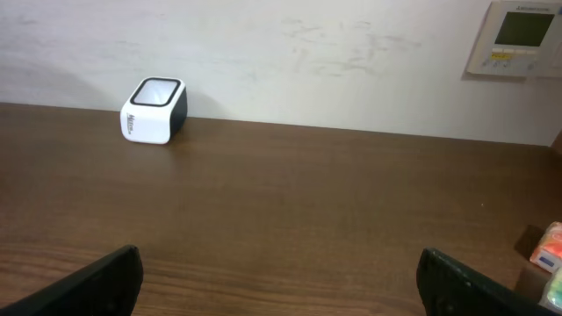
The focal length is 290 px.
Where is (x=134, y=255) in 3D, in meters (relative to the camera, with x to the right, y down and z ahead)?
(-0.047, 0.032, 0.092)

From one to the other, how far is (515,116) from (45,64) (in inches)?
39.63

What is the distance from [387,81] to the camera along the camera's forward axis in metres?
0.580

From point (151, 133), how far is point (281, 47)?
0.965ft

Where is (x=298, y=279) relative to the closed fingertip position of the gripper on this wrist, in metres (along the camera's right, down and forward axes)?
(0.020, 0.088, 0.190)

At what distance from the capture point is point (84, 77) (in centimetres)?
61.1

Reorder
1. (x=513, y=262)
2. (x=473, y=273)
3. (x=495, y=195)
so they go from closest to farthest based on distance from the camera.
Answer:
(x=473, y=273), (x=513, y=262), (x=495, y=195)

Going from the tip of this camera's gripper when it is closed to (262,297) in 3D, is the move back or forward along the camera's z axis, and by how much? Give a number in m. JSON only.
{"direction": "forward", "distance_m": 0.171}

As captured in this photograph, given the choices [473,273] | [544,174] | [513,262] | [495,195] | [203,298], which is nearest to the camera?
[473,273]

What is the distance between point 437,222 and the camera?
376mm

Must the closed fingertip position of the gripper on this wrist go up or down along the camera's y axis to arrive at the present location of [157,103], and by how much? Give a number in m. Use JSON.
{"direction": "up", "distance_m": 0.131}

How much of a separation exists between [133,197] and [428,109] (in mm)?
580

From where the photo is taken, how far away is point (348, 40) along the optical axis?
547mm

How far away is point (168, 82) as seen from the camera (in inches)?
21.59

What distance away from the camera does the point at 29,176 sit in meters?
0.408

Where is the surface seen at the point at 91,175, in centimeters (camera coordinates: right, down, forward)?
(-27.7, 2.8, 41.9)

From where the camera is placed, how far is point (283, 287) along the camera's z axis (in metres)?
0.276

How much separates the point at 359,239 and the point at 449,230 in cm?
12.4

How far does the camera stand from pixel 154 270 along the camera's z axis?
0.930 ft

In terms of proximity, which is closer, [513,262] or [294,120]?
[513,262]

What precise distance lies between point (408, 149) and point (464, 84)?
0.589 feet

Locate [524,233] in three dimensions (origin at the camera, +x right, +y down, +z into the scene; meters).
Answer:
(0.321, 0.099, 0.368)

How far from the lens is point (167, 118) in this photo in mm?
491

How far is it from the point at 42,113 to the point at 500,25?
92.7cm

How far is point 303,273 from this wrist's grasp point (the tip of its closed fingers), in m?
0.216

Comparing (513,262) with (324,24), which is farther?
(324,24)

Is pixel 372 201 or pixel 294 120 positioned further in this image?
pixel 294 120
